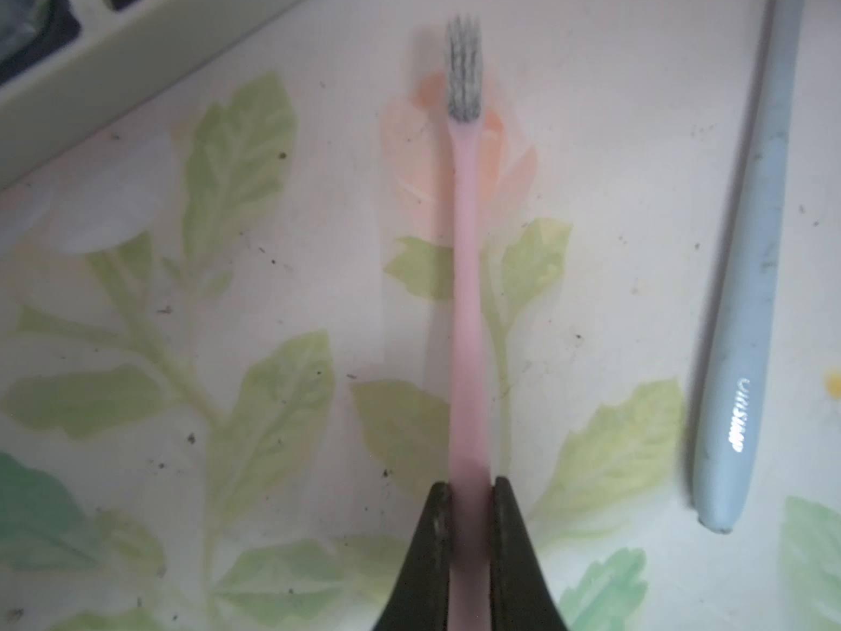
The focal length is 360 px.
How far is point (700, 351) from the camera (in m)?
0.107
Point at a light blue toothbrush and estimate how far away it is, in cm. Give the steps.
Location: (736, 375)
Opposite edges: (728, 254), (777, 261)
Span in the image = √((777 - 728)² + (261 - 254)²) = 49 px
True span ≈ 1.4 cm
Distance from the camera = focal length × true span / span in the image = 360 × 1.4 / 49 = 10.3 cm
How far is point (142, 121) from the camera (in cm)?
10.4
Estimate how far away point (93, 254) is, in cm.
10.5
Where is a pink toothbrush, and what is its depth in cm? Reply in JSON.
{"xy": [469, 429], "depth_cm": 10.5}
